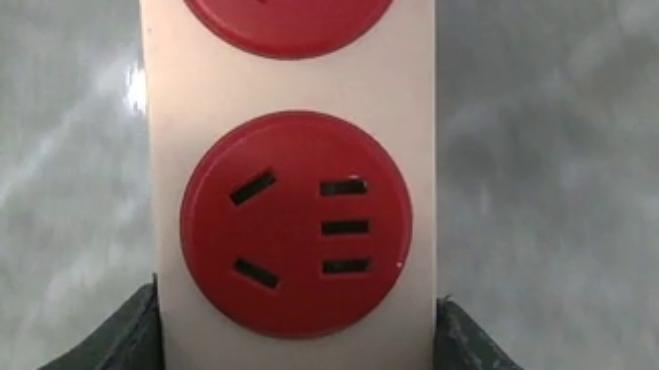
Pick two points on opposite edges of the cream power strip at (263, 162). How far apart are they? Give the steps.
True size ≈ 4.3 cm
Edges: (151, 164), (432, 160)
Size in pixels = √((432 - 151)² + (164 - 160)²) = 281 px
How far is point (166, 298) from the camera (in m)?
0.123
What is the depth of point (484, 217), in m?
0.272
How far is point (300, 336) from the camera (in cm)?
12.4
